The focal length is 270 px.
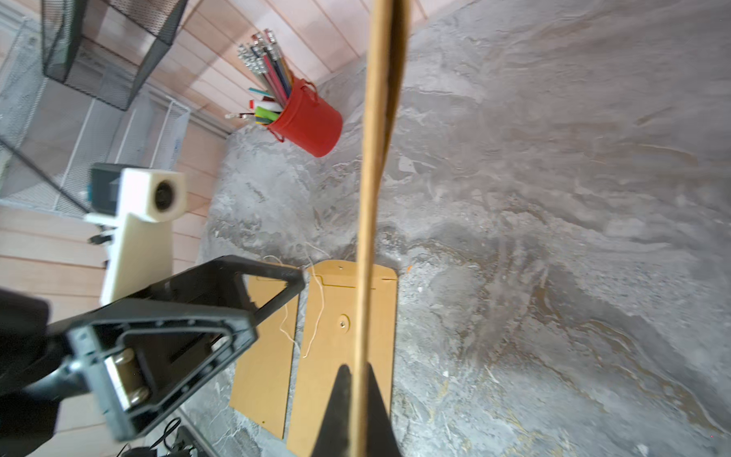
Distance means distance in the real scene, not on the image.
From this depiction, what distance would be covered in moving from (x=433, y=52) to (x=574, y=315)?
0.365 metres

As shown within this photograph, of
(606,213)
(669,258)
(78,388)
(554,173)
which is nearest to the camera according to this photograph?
(78,388)

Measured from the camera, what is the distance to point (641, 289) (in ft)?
0.727

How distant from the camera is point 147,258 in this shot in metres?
0.181

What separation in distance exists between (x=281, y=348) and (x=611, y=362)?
0.429 m

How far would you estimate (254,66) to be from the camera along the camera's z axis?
38.4 cm

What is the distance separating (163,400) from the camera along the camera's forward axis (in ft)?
0.472

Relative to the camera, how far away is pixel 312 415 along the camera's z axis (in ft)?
1.289

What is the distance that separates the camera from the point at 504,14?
13.75 inches

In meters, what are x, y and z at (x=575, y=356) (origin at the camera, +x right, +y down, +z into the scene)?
(0.176, 0.100, 0.237)

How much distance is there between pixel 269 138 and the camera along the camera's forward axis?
68.4cm

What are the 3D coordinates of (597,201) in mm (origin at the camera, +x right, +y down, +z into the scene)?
(207, -23, 250)

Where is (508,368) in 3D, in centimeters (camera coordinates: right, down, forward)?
(13.4, 12.3, 26.3)

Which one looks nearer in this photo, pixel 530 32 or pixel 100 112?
pixel 530 32

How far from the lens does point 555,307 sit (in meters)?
0.252

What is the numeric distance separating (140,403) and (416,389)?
0.849 ft

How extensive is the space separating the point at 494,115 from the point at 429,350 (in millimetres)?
267

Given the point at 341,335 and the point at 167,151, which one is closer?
the point at 341,335

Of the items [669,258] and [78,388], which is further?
[669,258]

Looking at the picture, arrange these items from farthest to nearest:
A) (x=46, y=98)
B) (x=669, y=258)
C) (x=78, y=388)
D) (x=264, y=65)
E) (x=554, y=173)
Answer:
(x=46, y=98), (x=264, y=65), (x=554, y=173), (x=669, y=258), (x=78, y=388)

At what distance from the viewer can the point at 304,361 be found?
42.8cm

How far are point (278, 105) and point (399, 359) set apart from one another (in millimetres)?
402

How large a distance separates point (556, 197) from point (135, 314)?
0.341 meters
